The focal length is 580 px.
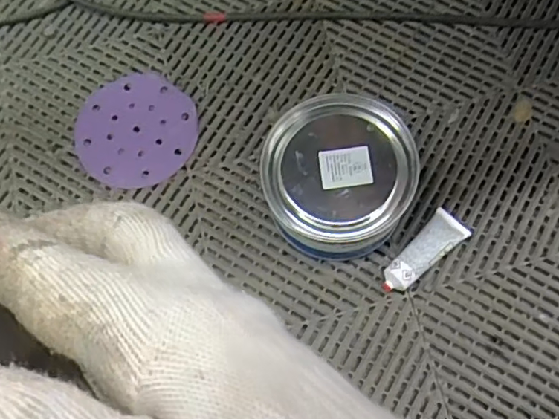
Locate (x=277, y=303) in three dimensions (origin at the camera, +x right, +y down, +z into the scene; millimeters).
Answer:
(-2, 99, 614)

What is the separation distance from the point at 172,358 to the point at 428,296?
1.661 ft

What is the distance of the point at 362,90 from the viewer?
666mm

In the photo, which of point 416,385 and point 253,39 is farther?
point 253,39

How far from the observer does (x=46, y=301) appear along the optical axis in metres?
0.151

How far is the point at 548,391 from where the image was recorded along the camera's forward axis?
0.564 meters

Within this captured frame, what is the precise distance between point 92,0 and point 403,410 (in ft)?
1.919

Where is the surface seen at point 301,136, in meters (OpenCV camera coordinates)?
(0.022, -0.072, 0.570)

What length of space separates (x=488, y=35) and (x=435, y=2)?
73 millimetres

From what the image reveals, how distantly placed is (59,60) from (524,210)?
1.829 ft

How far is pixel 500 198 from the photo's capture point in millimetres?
622

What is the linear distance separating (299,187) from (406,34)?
25.2 centimetres

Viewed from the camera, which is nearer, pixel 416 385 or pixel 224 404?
pixel 224 404

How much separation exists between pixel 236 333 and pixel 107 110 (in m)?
0.583

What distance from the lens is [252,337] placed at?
14.3 cm

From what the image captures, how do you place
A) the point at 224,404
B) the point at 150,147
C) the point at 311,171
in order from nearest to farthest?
the point at 224,404 → the point at 311,171 → the point at 150,147

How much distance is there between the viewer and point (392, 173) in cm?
55.2

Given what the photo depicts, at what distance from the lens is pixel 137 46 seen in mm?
693

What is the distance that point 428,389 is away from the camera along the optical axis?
577 mm

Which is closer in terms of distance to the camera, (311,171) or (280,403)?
(280,403)

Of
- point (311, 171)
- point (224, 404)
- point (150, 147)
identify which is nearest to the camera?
point (224, 404)

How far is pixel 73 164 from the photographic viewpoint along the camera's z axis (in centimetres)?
66.1

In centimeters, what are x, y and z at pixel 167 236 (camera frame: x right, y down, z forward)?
(-3.5, 0.9, 18.5)
